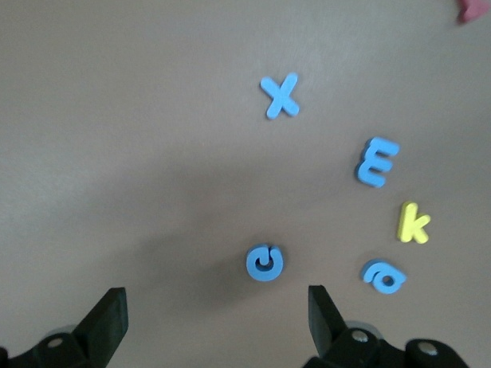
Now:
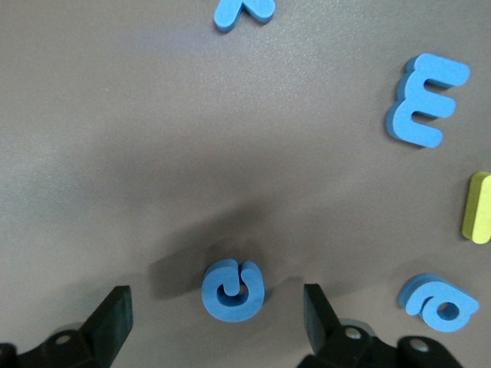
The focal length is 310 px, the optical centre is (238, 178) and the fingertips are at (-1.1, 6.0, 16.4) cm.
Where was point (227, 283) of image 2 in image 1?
[262, 257]
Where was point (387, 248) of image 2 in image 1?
[354, 243]
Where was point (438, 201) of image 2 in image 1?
[384, 217]
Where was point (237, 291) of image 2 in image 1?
[267, 263]
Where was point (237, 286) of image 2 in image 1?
[267, 259]
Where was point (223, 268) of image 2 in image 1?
[260, 248]
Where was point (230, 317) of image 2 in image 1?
[262, 277]
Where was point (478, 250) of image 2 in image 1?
[405, 245]
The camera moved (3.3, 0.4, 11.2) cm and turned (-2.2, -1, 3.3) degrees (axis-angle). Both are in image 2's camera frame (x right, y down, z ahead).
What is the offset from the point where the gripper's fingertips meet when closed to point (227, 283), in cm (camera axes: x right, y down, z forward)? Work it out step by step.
In image 1: (262, 257)
Lens distortion: small
Corrected for the turn = (262, 257) rotated by (2.2, 1, -3.3) degrees = (271, 243)
Disparity in x = 271 - 227 = 44 px
Pixels from centre = 271 - 238 = 33 px
Depth = (focal length × move right - pixels from centre × move ahead) / disparity = (310 × 3.3 - 33 × 11.2) / 44 = (1023 - 369.6) / 44 = 653.4 / 44 = 14.8 cm
Right of the camera = (x - centre x) × depth / focal length = (227 - 238) × 14.8 / 310 = -0.5 cm
Down from the camera = (y - centre y) × depth / focal length = (283 - 178) × 14.8 / 310 = 5.0 cm
Offset = (right, down, depth) - fingertips = (-0.5, 5.0, 14.8) - (-1.1, 6.0, 16.4) = (0.6, -1.0, -1.6) cm
If I closed now, would that point be between the fingertips? maybe
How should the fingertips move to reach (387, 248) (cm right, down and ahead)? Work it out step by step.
In image 1: (354, 243)
Lens distortion: small
Corrected for the turn = (354, 243) rotated by (2.2, 1, -3.3) degrees = (363, 224)
Disparity in x = 363 - 387 = -24 px
Pixels from centre = 363 - 238 = 125 px
Depth = (focal length × move right - pixels from centre × move ahead) / disparity = (310 × 3.3 - 125 × 11.2) / (-24) = (1023 - 1400) / (-24) = -377 / (-24) = 15.7 cm
Right of the camera = (x - centre x) × depth / focal length = (387 - 238) × 15.7 / 310 = 7.5 cm
Down from the camera = (y - centre y) × depth / focal length = (248 - 178) × 15.7 / 310 = 3.5 cm
Offset = (right, down, depth) - fingertips = (7.5, 3.5, 15.7) - (-1.1, 6.0, 16.4) = (8.6, -2.5, -0.7) cm
If I closed now, would that point be between the fingertips? no
